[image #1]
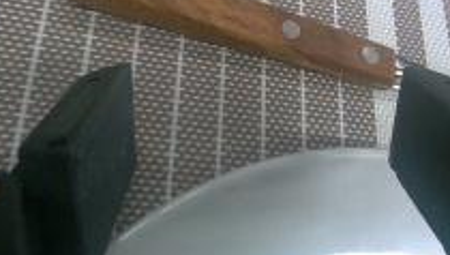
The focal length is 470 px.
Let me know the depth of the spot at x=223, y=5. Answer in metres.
0.129 m
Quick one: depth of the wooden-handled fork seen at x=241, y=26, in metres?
0.130 m
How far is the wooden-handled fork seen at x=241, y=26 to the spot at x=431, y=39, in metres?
0.077 m
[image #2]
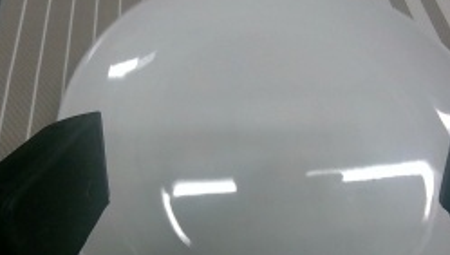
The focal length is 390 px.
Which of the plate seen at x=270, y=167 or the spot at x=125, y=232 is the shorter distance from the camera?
The spot at x=125, y=232
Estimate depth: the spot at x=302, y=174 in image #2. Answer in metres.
0.181 m
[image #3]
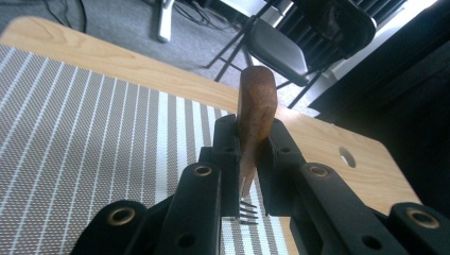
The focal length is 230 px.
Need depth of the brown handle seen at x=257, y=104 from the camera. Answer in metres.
0.077 m
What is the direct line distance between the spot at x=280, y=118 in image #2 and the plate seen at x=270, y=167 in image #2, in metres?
0.027 m
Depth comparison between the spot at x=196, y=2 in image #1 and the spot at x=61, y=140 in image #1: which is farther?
The spot at x=196, y=2 in image #1
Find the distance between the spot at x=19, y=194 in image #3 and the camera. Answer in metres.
0.160 m
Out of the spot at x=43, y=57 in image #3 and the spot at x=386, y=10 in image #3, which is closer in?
The spot at x=43, y=57 in image #3
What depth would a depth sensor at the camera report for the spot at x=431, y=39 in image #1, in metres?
0.164 m
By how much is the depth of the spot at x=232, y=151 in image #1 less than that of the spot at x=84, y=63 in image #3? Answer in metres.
0.121 m
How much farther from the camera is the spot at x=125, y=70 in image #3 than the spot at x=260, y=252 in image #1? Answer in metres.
0.163 m
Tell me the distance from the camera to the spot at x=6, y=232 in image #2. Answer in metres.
0.062 m
